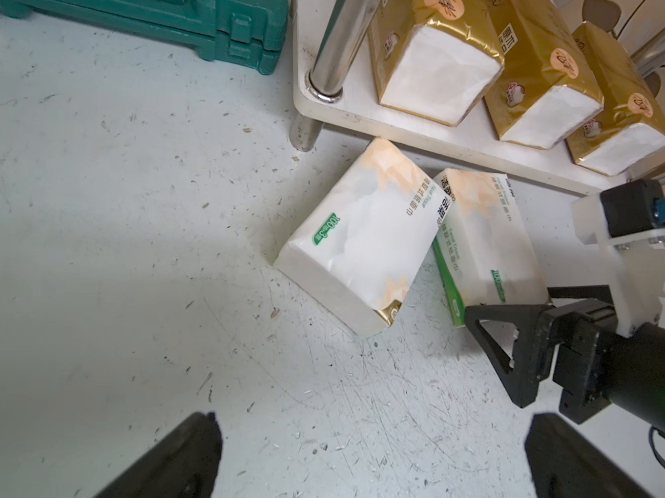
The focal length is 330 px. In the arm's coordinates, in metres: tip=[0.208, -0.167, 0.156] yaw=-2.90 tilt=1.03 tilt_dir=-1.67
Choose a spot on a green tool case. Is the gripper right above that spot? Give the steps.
Green tool case: at (208, 2)
Where the gripper would land: (264, 425)
Error right in the picture ≈ -0.092 m
Error up in the picture ≈ 0.263 m
Picture right, in the arm's axes = (cos(yaw), sin(yaw)) = (cos(-2.90), sin(-2.90)) = (-0.971, -0.239)
Picture up, in the arm's axes = (-sin(yaw), cos(yaw)) = (0.239, -0.971)
Move = error right · picture right + error up · picture up = -0.092 · (-0.971, -0.239) + 0.263 · (0.239, -0.971) = (0.152, -0.233) m
New position = tip + move = (0.208, -0.167) + (0.152, -0.233) = (0.360, -0.400) m
Length of the move = √(0.152² + (-0.233)²) = 0.278 m
Lined up (within 0.02 m)? 0.278 ≥ 0.02, so no
